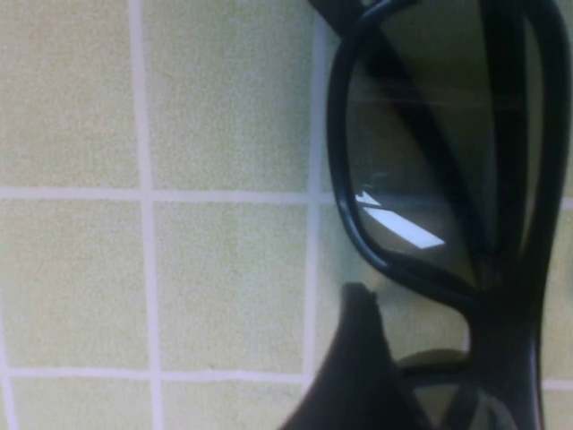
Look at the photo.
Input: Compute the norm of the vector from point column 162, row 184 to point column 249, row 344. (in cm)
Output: 5.0 centimetres.
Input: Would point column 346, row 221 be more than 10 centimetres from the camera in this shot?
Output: Yes.
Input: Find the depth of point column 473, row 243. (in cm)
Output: 14.2 centimetres.
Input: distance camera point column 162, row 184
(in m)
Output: 0.140 metres.
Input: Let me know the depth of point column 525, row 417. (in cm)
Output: 15.0 centimetres.
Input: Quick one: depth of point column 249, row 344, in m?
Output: 0.153 metres.
